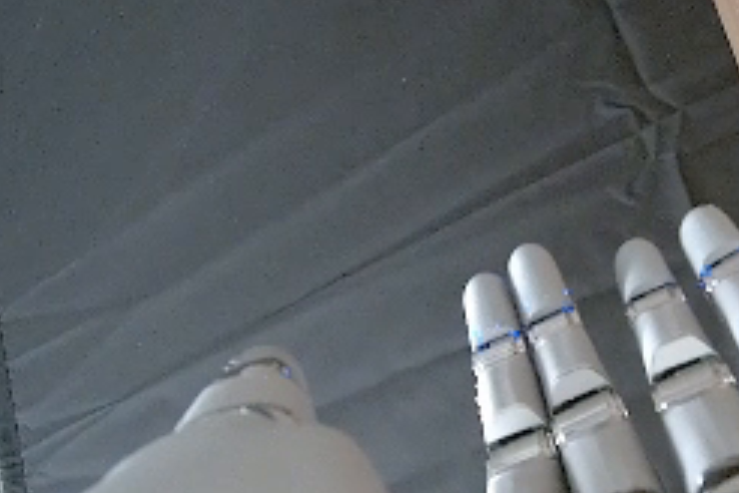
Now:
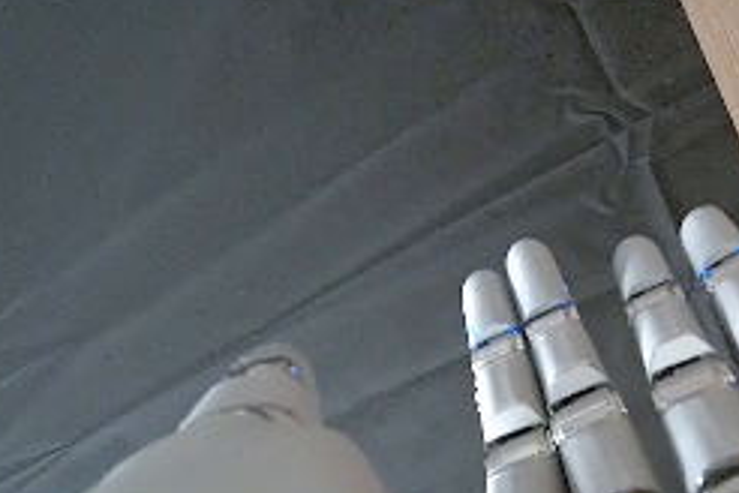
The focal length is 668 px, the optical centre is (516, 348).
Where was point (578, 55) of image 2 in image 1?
[610, 49]
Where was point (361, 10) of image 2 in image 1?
out of view
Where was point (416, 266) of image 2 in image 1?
[445, 248]
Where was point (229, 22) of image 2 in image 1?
[276, 5]
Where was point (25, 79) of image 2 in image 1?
[82, 54]
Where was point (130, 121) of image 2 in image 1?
[180, 98]
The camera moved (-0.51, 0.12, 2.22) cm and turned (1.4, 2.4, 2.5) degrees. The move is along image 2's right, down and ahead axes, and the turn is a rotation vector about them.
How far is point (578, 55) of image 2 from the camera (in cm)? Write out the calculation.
In image 1: (610, 49)
Lens distortion: small, but non-square pixels can throw off triangulation
Estimated depth ≈ 56.2 cm
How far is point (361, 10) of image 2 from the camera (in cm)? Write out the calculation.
In image 1: out of view, so can't triangulate
Estimated depth ≈ 62.2 cm
